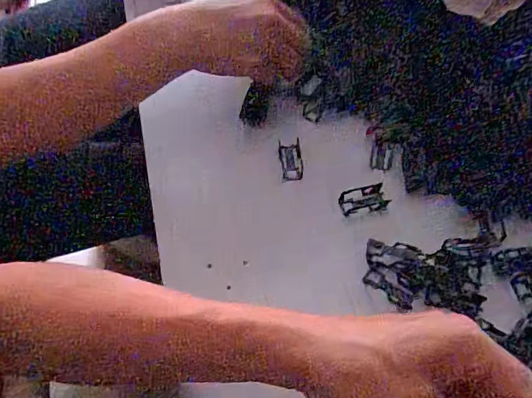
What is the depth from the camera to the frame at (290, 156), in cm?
41.3
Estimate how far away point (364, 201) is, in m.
0.38
